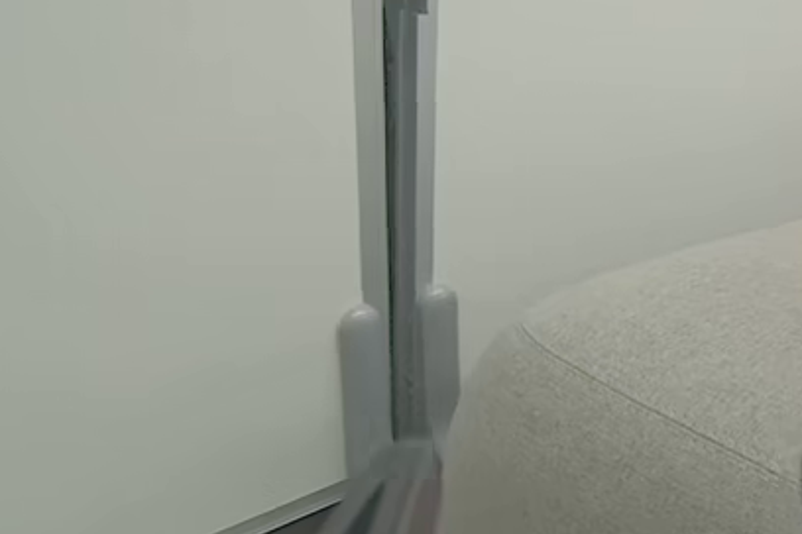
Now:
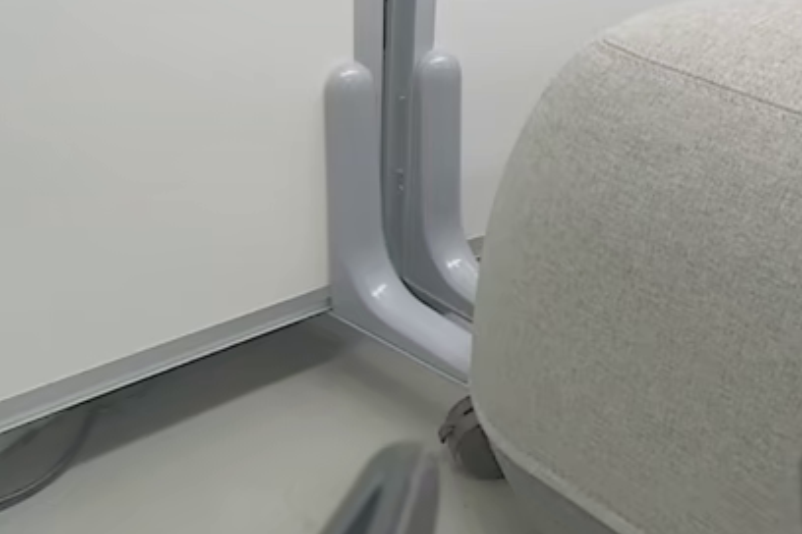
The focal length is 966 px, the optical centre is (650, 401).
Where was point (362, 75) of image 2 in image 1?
[370, 313]
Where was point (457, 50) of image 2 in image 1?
[452, 283]
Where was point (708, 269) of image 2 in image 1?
[576, 520]
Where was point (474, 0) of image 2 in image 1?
[468, 242]
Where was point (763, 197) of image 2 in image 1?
[610, 469]
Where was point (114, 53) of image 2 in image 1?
[166, 325]
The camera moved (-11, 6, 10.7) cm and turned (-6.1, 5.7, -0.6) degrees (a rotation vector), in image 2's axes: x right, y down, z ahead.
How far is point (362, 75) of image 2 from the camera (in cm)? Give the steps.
Match in image 1: (370, 313)
Lens distortion: small
With the camera's turn undone = (370, 313) rotated by (6.1, -5.7, 0.6) degrees = (258, 199)
Disparity in y = 199 - 75 = 124 px
Pixels from centre = 199 - 401 = -202 px
Depth = (focal length * move down - pixels from centre * move ahead) / disparity = (966 * 6 - (-202) * 10.7) / 124 = (5796 - (-2161.4)) / 124 = 7957.4 / 124 = 64.2 cm
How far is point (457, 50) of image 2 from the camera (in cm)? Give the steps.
Match in image 1: (452, 283)
Lens distortion: small
With the camera's turn undone = (452, 283) rotated by (6.1, -5.7, 0.6) degrees = (346, 170)
Disparity in y = 170 - 50 = 120 px
Pixels from centre = 170 - 401 = -231 px
Depth = (focal length * move down - pixels from centre * move ahead) / disparity = (966 * 6 - (-231) * 10.7) / 120 = (5796 - (-2471.7)) / 120 = 8267.7 / 120 = 68.9 cm
